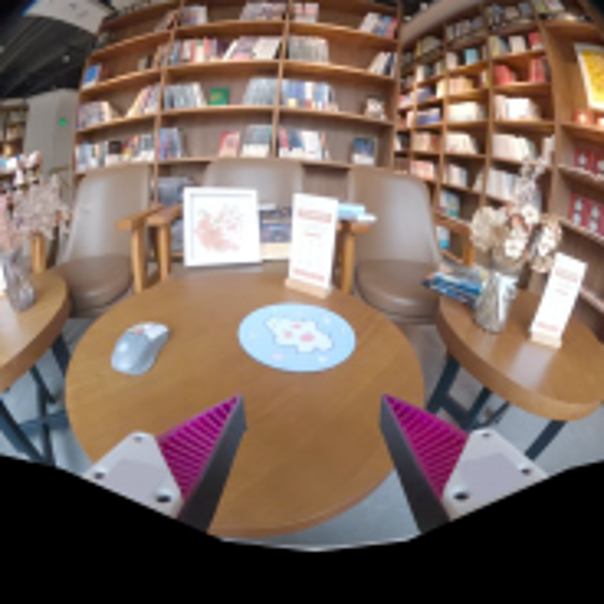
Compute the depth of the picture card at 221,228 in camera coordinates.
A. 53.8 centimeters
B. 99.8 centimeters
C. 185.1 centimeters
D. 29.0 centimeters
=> B
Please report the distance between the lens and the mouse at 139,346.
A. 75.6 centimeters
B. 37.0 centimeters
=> B
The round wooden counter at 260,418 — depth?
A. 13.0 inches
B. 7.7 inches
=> A
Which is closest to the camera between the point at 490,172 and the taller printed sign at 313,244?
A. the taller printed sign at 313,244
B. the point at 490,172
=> A
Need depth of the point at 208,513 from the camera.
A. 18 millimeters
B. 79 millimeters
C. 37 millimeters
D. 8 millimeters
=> B
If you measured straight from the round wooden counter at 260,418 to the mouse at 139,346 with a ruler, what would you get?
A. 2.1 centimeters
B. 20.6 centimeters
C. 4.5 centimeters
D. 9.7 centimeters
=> B
